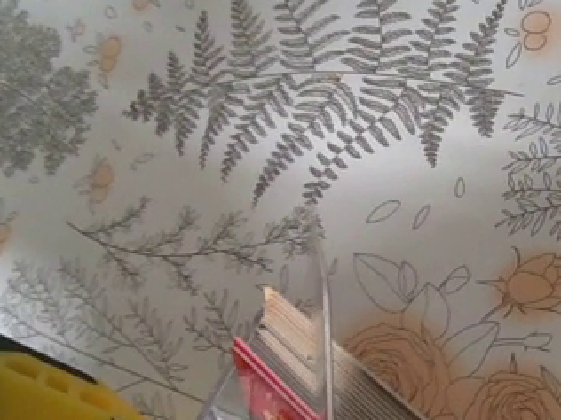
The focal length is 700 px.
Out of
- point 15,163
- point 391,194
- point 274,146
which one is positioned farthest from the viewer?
point 15,163

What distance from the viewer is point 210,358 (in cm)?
24.7

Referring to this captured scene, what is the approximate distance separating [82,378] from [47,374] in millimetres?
12

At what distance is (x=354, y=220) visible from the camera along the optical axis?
0.766ft

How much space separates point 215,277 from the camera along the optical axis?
10.06 inches

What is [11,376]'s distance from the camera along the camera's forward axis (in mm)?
203

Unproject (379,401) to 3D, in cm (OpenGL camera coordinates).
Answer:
(1.9, -3.6, -12.7)

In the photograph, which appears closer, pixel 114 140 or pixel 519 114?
pixel 519 114

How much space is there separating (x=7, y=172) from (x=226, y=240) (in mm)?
131

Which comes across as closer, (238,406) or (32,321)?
(238,406)

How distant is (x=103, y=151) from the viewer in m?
0.302

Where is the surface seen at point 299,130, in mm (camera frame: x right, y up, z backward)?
(7, 28, -255)

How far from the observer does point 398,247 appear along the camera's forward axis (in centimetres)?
22.3

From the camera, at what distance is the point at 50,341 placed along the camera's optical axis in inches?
11.35

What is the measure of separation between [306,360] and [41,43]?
26.2 centimetres

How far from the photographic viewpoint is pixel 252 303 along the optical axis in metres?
0.245

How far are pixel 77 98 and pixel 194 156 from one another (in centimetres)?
7.7

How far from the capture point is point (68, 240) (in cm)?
29.9

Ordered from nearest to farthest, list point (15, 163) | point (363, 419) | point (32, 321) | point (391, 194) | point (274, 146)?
point (363, 419) < point (391, 194) < point (274, 146) < point (32, 321) < point (15, 163)

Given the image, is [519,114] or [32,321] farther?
[32,321]

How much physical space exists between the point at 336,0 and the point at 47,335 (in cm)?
17.7

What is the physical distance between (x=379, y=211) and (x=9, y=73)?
212 mm

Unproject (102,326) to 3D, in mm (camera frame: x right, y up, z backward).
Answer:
(-70, -47, -276)
